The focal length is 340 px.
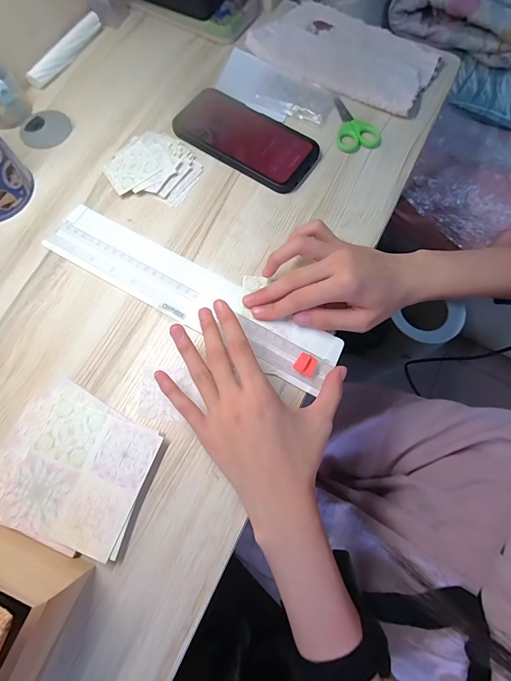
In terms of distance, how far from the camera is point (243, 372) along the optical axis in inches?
10.48

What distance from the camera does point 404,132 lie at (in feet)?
1.332

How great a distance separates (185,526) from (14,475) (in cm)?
14.8

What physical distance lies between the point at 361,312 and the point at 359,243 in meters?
0.102

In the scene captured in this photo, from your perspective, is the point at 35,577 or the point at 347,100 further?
the point at 347,100

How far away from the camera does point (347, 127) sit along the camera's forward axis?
0.403m

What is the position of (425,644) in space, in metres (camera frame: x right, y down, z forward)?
(0.167, 0.299, 0.333)

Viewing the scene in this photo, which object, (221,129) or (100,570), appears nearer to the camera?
(100,570)

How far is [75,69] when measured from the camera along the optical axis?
441 mm

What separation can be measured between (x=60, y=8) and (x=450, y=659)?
0.856 metres

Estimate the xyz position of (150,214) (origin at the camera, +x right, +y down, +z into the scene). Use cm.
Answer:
(-11.5, -13.8, 37.0)

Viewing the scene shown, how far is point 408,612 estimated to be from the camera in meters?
0.359

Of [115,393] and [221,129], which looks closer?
[115,393]

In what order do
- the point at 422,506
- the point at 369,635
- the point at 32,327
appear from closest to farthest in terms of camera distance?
the point at 369,635 → the point at 32,327 → the point at 422,506

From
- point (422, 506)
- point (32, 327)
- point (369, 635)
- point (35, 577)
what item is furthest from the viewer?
point (422, 506)

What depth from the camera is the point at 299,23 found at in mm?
464

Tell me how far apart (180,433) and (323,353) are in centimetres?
14.9

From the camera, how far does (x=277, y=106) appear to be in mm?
412

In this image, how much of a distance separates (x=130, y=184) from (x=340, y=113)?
267 millimetres

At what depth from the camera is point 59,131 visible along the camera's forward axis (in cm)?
40.8

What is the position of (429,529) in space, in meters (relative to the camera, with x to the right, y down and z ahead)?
(0.192, 0.209, 0.374)

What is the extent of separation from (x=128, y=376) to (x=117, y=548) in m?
0.140

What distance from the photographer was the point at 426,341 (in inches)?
33.31
